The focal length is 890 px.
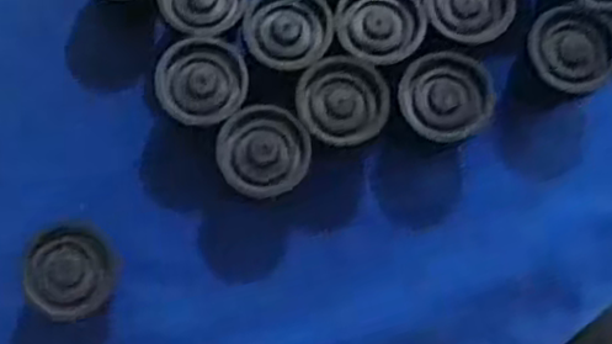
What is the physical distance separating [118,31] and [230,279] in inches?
4.55

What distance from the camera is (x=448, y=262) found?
1.206 feet

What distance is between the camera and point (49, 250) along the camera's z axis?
320mm

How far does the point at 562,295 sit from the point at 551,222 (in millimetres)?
31

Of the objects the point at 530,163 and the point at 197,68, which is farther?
the point at 530,163

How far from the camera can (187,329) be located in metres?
0.347

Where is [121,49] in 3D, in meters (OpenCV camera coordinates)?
(-0.078, -0.052, 0.371)

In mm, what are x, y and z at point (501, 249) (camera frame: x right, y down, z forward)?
(78, 31, 373)

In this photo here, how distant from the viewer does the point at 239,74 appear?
1.123 feet

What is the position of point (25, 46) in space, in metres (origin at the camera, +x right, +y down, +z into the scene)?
(-0.120, -0.054, 0.370)

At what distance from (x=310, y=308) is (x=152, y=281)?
0.209 feet

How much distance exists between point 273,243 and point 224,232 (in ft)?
0.066

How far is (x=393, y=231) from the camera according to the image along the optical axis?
0.366 meters

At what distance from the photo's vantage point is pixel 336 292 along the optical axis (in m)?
0.356

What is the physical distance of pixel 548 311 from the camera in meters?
0.363

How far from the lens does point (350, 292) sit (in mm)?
357

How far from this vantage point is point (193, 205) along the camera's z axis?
0.359m

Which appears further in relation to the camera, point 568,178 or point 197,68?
point 568,178

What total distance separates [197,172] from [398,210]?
0.083 meters

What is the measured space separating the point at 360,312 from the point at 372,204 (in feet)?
0.144
